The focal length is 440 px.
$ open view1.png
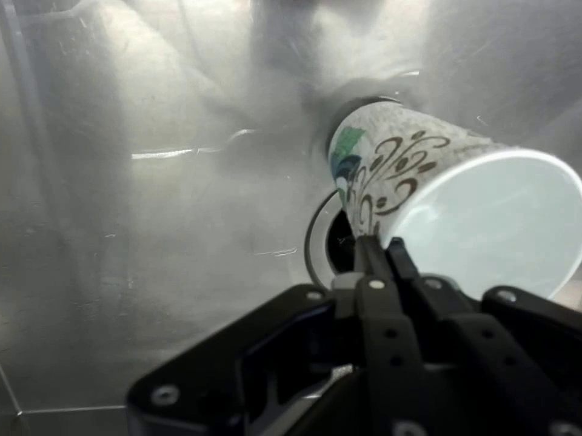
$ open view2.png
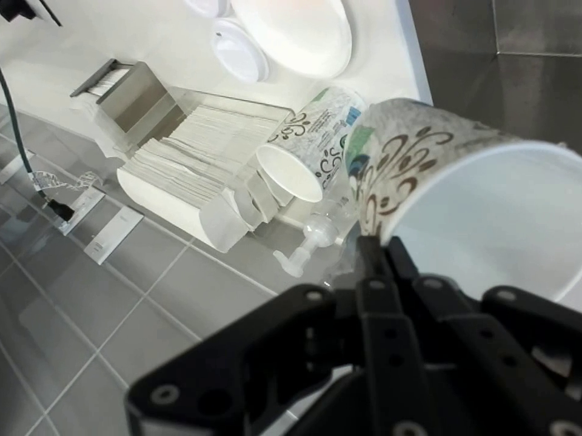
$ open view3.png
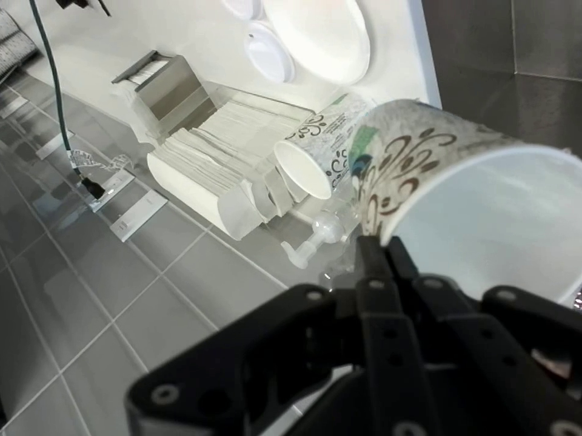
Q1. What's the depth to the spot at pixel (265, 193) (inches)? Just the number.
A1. 24.9

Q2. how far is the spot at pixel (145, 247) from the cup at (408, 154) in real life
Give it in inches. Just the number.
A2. 27.0

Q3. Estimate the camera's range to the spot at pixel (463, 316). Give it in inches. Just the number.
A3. 4.1

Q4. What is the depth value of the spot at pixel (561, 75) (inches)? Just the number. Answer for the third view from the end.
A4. 9.8

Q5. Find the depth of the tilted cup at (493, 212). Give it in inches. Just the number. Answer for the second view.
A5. 7.8

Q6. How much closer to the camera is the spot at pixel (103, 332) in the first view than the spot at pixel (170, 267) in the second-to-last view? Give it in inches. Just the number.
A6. 14.8

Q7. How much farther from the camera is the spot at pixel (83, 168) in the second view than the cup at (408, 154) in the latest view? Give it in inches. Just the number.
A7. 33.0

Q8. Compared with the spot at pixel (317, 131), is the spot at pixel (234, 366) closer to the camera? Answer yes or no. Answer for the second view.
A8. Yes

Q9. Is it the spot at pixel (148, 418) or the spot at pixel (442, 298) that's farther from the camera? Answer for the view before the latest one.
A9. spot at pixel (442, 298)

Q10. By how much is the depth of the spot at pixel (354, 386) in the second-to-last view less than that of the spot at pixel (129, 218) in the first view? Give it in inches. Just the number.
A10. 7.3

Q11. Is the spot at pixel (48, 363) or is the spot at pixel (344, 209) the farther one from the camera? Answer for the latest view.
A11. spot at pixel (48, 363)

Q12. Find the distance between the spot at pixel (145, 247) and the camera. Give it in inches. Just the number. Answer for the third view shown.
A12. 30.8

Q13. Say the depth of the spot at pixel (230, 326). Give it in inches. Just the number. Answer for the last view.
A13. 4.3

